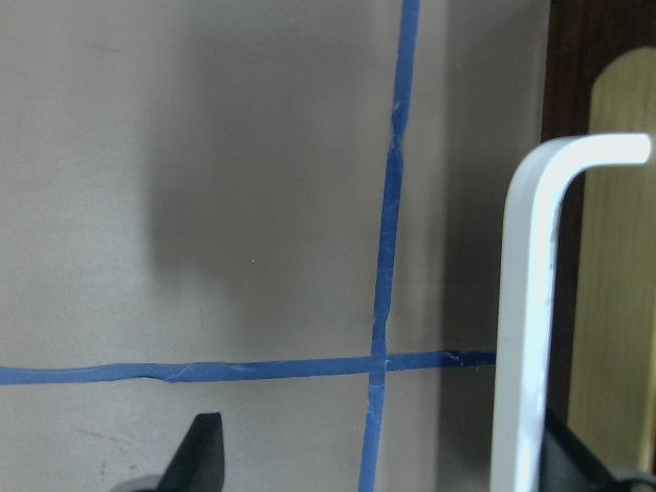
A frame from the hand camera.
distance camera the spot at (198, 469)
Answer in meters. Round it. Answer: 0.12
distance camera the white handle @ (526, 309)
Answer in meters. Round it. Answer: 0.15
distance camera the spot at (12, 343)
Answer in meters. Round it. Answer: 0.23
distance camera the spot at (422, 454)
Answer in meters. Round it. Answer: 0.30
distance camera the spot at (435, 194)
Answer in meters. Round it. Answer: 0.28
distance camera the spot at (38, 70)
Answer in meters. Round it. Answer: 0.22
